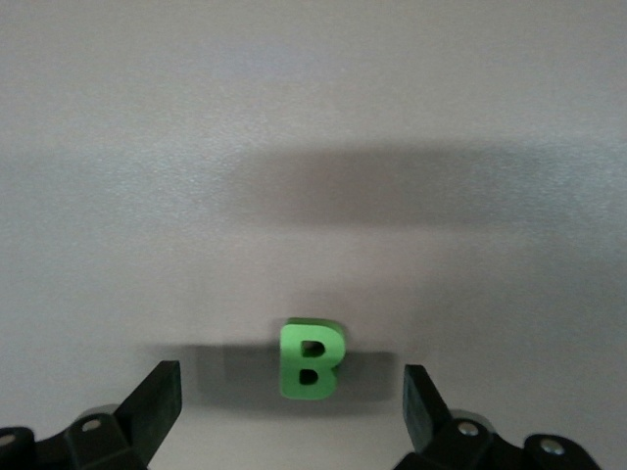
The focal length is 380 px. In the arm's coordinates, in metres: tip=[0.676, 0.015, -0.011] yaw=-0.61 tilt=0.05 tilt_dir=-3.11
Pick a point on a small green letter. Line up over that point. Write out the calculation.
Small green letter: pixel (312, 343)
Where the gripper would land: (292, 382)
Gap right in the picture ≈ 0.009 m
Gap up in the picture ≈ 0.022 m
Picture right, in the arm's axes = (cos(yaw), sin(yaw)) = (cos(-0.61), sin(-0.61)) = (0.820, -0.573)
Picture up, in the arm's axes = (-sin(yaw), cos(yaw)) = (0.573, 0.820)
Move = gap right * picture right + gap up * picture up = 0.009 * (0.820, -0.573) + 0.022 * (0.573, 0.820) = (0.020, 0.013) m
Target = tip + move = (0.676, 0.015) + (0.020, 0.013) = (0.696, 0.028) m
Length of the move = sqrt(0.020^2 + 0.013^2) = 0.024 m
Lined up before the move (within 0.02 m)? 0.024 >= 0.02, so no
